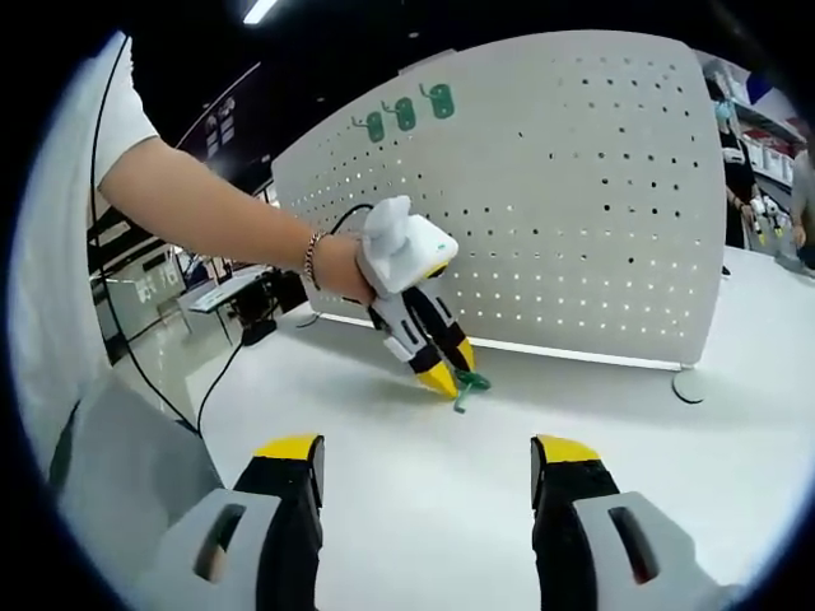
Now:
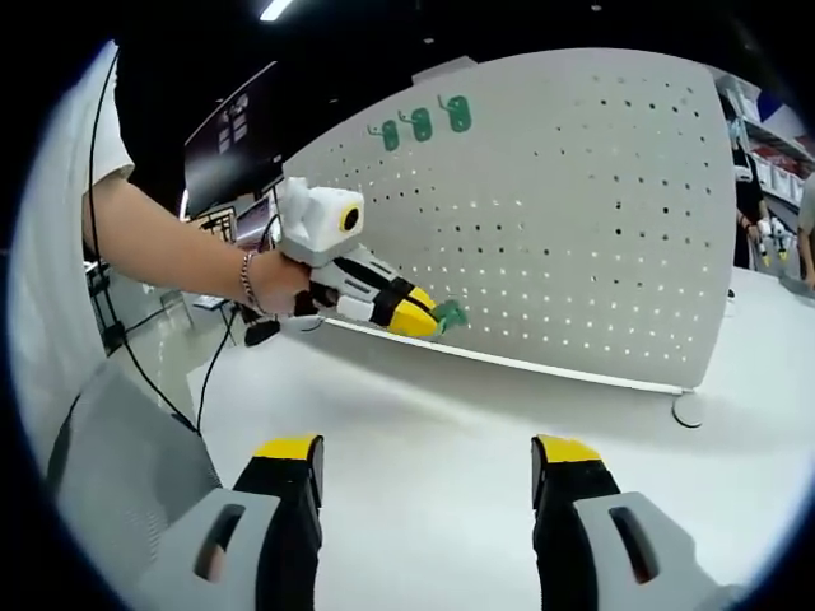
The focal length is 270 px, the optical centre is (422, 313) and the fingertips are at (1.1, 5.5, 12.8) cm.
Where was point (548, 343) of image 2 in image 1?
[542, 323]
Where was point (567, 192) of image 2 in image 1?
[552, 172]
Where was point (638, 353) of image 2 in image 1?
[635, 329]
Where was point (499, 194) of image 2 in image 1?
[485, 177]
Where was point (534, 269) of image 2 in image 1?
[523, 249]
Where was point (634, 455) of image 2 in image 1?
[635, 432]
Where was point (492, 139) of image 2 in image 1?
[475, 124]
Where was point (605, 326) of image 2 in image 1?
[599, 304]
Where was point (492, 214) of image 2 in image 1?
[479, 197]
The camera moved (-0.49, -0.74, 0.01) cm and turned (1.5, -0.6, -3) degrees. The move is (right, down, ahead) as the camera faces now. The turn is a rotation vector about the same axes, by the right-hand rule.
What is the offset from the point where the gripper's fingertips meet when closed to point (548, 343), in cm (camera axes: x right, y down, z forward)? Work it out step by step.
Match in image 1: (542, 323)
Lens distortion: small
Corrected for the turn = (542, 323) rotated by (-1.5, 0.6, 3) degrees = (545, 337)
Disparity in y = 337 - 343 = -6 px, too small to triangulate
Depth ≈ 29.8 cm
Right of the camera ≈ 15.0 cm
Down from the camera ≈ 3.6 cm
Offset = (right, down, depth) - fingertips = (15.0, 3.6, 29.8) - (1.1, 5.5, 12.8) = (13.9, -1.9, 17.0) cm
Between the fingers? no
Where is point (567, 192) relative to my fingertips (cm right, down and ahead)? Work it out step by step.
Match in image 1: (552, 172)
Lens distortion: too large to triangulate
Depth ≈ 21.6 cm
Right of the camera ≈ 14.0 cm
Down from the camera ≈ -11.7 cm
Offset = (right, down, depth) - fingertips = (14.0, -11.7, 21.6) - (1.1, 5.5, 12.8) = (12.9, -17.2, 8.8) cm
Between the fingers? no
